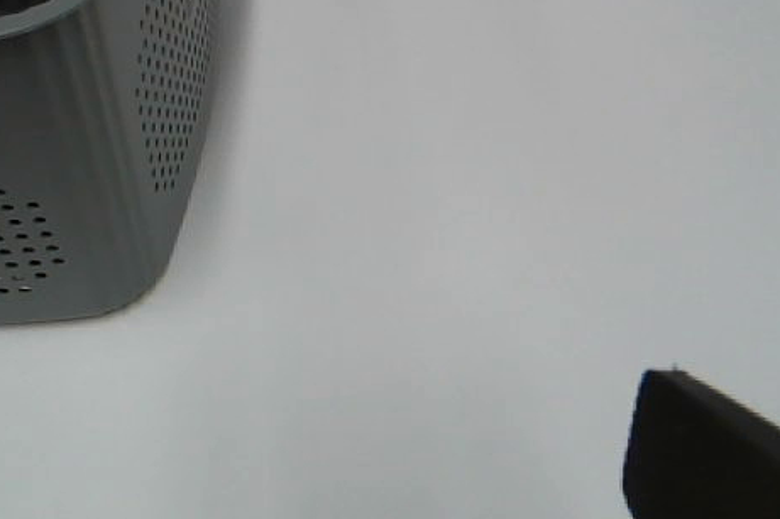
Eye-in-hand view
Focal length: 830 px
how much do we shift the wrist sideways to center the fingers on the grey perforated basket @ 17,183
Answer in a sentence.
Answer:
Compared with the fingertips, the grey perforated basket @ 17,183 sits off to the side by 10.9 centimetres to the left.
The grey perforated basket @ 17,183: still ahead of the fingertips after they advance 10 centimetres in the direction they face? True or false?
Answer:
True
